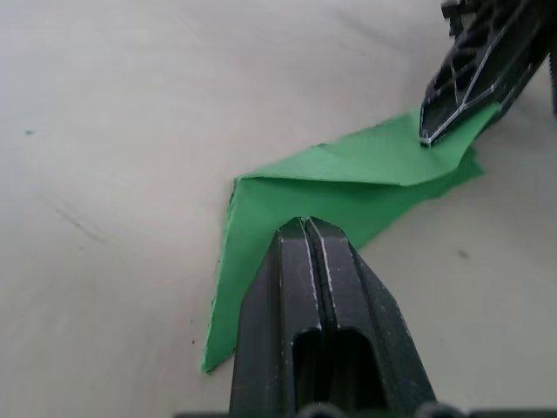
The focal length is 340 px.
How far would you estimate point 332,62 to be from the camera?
16.6 centimetres

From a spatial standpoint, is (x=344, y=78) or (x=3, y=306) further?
(x=344, y=78)

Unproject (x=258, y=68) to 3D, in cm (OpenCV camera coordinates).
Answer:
(-0.9, -6.2, 15.2)

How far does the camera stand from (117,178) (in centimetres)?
10.6

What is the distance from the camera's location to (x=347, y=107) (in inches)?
5.81

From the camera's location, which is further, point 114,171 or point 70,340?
point 114,171

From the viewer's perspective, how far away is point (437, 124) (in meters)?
0.136

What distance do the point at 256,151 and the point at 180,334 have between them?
0.066 metres

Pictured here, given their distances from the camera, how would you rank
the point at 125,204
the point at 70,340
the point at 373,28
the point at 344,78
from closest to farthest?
the point at 70,340 < the point at 125,204 < the point at 344,78 < the point at 373,28

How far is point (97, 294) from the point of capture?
87mm

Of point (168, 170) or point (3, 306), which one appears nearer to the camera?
point (3, 306)

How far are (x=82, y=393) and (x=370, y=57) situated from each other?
0.181 metres

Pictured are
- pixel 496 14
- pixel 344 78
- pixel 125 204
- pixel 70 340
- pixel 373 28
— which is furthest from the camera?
pixel 373 28

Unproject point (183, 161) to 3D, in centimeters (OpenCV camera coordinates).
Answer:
(-3.2, -1.6, 11.4)

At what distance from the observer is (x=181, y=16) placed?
16.2 cm

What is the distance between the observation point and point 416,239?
0.382ft

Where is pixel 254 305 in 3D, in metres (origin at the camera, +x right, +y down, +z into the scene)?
(-0.005, 0.019, 0.066)

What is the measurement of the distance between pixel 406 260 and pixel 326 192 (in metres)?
0.034

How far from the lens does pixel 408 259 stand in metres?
0.112

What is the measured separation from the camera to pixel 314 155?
0.125 m

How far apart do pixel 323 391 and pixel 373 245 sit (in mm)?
59
